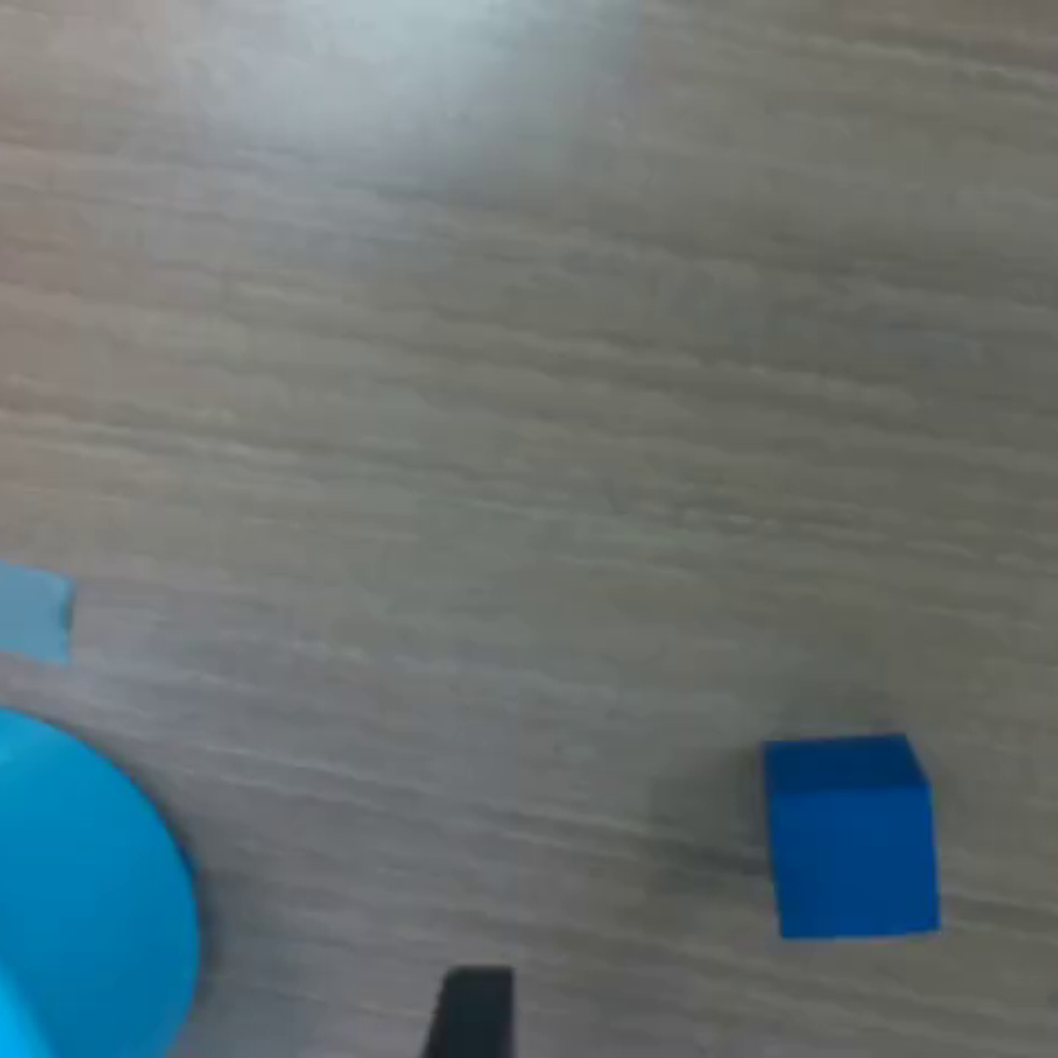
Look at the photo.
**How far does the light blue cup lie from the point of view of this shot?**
about 19.4 centimeters

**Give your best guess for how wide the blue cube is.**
about 2.5 centimeters

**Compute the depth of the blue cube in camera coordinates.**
about 21.3 centimeters

